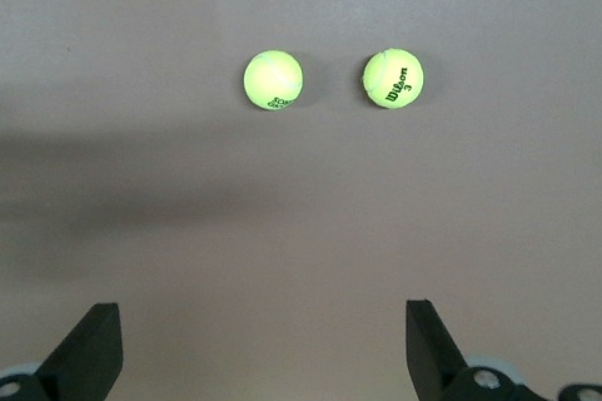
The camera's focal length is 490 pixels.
[INFO] gripper advance to level with the tennis ball at column 272, row 80: 15.0 inches
[INFO] Aim at the tennis ball at column 272, row 80 image vertical direction: Up
